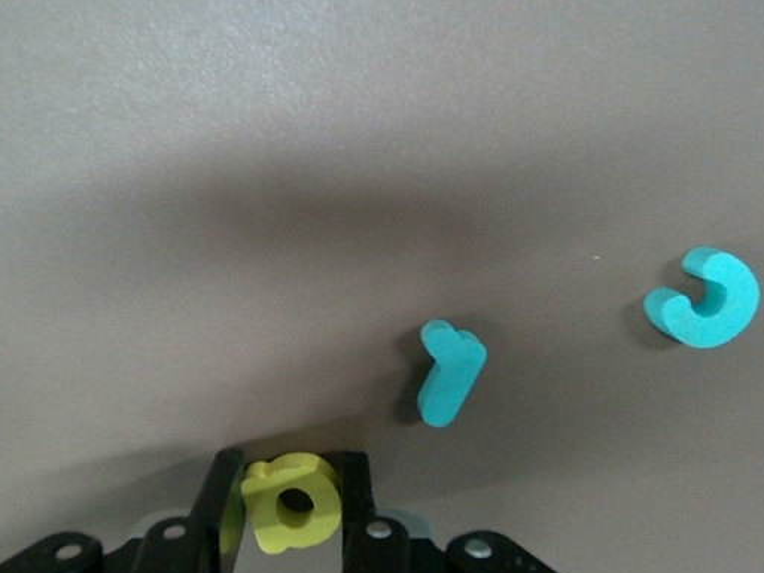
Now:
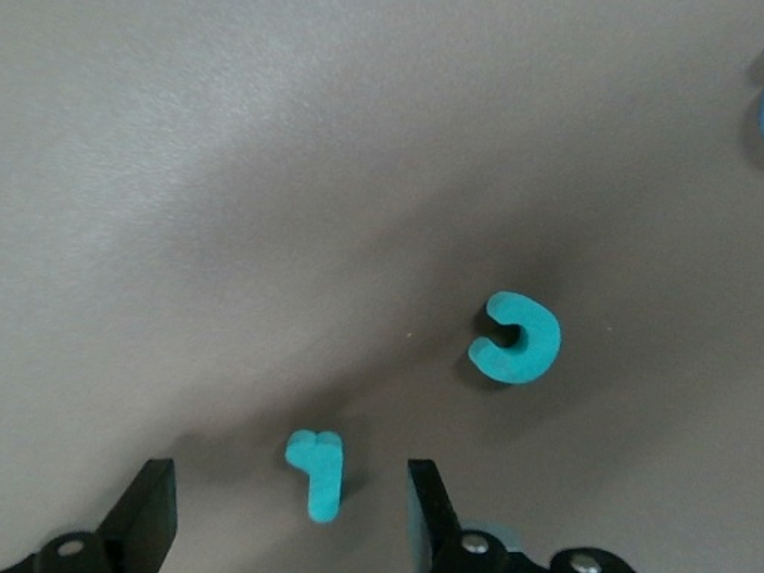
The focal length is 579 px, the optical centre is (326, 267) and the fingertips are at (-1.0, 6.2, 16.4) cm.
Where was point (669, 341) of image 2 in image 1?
out of view
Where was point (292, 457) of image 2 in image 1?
[428, 338]
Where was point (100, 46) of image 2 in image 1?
out of view
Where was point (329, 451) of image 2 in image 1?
[472, 349]
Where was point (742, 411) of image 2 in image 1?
out of view
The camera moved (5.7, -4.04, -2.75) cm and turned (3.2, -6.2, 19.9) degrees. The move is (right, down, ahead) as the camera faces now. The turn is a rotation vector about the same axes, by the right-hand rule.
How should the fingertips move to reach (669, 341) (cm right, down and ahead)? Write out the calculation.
Same point in image 1: out of view, so can't triangulate
Depth by eye ≈ 16.8 cm
Right of the camera ≈ 10.1 cm
Down from the camera ≈ 2.2 cm
Offset = (right, down, depth) - fingertips = (10.1, 2.2, 16.8) - (-1.0, 6.2, 16.4) = (11.1, -4.0, 0.4) cm
Between the fingers? no
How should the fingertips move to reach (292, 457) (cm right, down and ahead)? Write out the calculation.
Same point in image 1: (428, 338)
Lens distortion: small
Without the rotation = (428, 338) rotated by (-3.2, 6.2, -19.9) degrees = (518, 321)
Parallax in x = 518 - 292 = 226 px
Pixels from centre = 518 - 326 = 192 px
Depth = (focal length × move right - pixels from centre × move ahead) / parallax = (579 × 5.7 - 192 × (-2.75)) / 226 = (3300.3 - (-528)) / 226 = 3828.3 / 226 = 16.9 cm
Right of the camera = (x - centre x) × depth / focal length = (292 - 326) × 16.9 / 579 = -1.0 cm
Down from the camera = (y - centre y) × depth / focal length = (457 - 267) × 16.9 / 579 = 5.5 cm
Offset = (right, down, depth) - fingertips = (-1.0, 5.5, 16.9) - (-1.0, 6.2, 16.4) = (0.0, -0.7, 0.5) cm
Between the fingers? maybe
